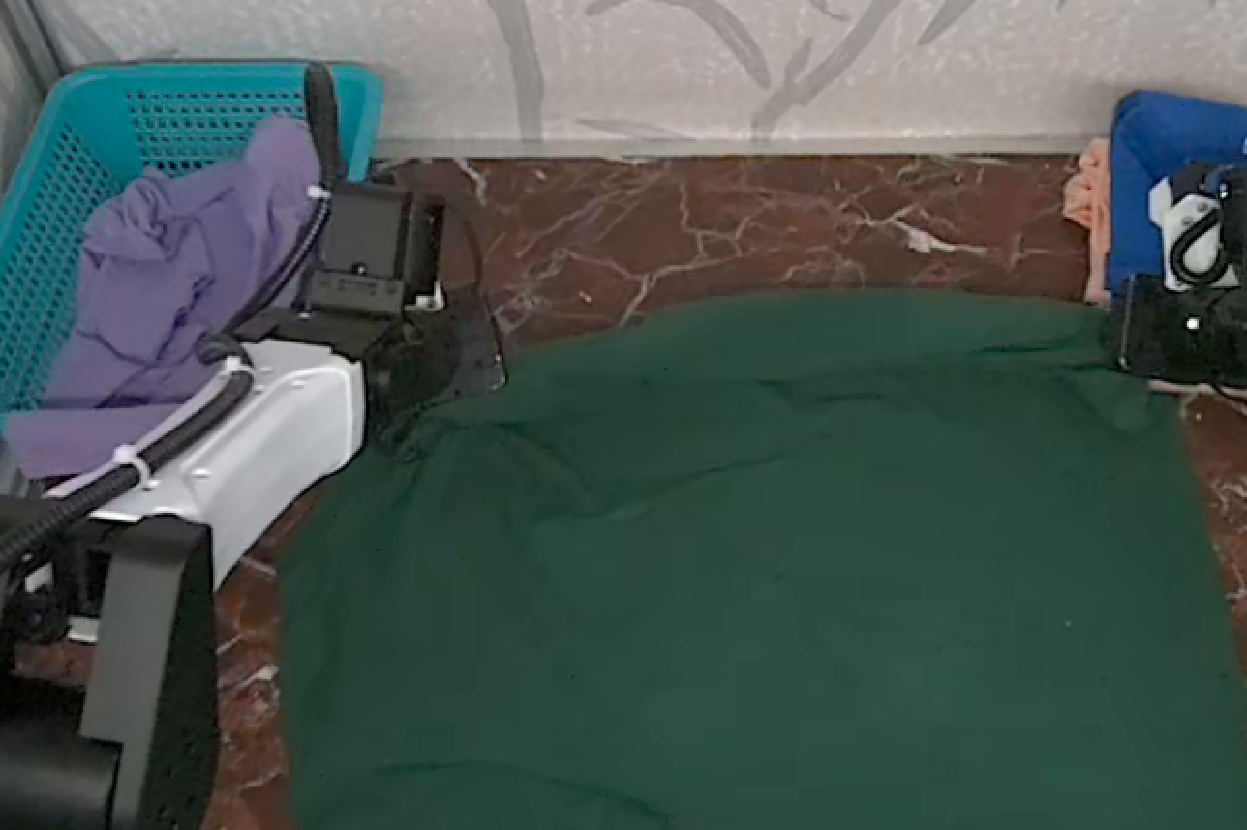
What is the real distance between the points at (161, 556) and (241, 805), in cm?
46.1
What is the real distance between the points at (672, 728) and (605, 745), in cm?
4.5
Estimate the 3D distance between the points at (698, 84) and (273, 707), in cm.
60.9
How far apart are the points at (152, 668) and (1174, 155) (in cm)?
84.8
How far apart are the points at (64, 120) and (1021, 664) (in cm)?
83.4
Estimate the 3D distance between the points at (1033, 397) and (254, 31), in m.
0.701
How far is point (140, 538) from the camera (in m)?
0.500
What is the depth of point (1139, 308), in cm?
93.0
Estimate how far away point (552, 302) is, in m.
1.146
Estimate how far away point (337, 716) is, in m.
0.915
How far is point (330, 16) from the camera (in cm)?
117.3
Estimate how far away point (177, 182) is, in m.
1.193
